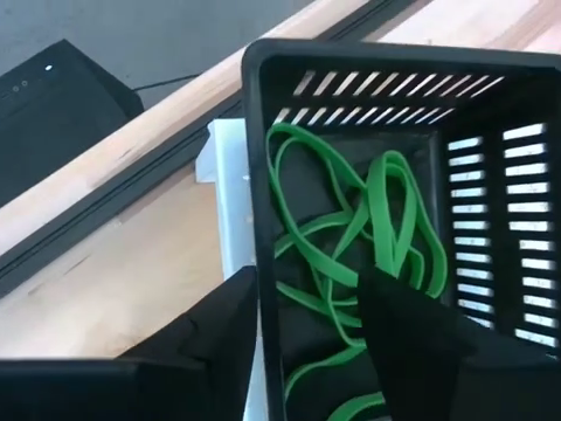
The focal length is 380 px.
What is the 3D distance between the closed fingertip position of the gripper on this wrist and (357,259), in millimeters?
47

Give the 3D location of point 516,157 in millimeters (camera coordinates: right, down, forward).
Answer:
(87, -20, 141)

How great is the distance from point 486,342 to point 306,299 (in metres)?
0.086

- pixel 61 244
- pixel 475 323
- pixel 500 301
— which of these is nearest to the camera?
pixel 475 323

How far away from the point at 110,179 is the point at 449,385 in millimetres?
232

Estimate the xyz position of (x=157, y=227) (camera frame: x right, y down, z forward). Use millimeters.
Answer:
(-88, 12, 269)

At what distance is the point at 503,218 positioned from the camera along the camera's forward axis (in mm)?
147

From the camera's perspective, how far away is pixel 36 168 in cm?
54.4

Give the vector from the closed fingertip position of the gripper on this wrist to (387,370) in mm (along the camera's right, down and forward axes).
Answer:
(15, 16, -24)

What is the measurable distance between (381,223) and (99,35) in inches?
43.82

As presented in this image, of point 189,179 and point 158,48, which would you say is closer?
point 189,179

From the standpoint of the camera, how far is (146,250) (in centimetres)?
26.7

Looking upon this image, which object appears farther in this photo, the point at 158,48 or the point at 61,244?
the point at 158,48

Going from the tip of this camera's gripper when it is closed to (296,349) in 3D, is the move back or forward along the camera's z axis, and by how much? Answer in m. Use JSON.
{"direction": "forward", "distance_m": 0.040}

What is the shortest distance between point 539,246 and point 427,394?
0.320 feet

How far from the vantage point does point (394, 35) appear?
32.4cm

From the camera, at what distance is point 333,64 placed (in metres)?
0.102

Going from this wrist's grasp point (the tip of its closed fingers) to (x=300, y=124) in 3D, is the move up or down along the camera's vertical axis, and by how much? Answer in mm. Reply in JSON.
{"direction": "up", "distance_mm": 52}

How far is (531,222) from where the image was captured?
0.138 m

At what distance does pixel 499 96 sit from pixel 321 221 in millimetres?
81

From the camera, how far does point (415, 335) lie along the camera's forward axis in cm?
7.1

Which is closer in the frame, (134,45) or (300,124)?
(300,124)

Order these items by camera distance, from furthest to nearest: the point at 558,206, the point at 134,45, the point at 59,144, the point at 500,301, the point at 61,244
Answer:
the point at 134,45 → the point at 59,144 → the point at 61,244 → the point at 500,301 → the point at 558,206

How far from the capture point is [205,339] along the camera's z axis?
0.063 meters

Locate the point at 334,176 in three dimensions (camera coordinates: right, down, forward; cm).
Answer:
(2.1, -1.3, 14.8)

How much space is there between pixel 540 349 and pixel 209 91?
0.242 metres

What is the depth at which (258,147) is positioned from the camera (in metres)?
0.093
